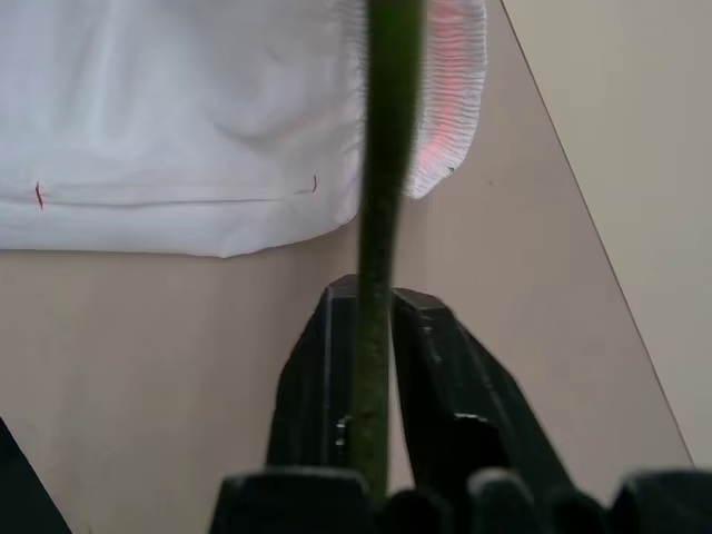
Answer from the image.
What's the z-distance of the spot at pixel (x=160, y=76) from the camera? 221 mm.
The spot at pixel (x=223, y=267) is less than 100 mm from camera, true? No.
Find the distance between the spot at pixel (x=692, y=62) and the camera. 393 mm.
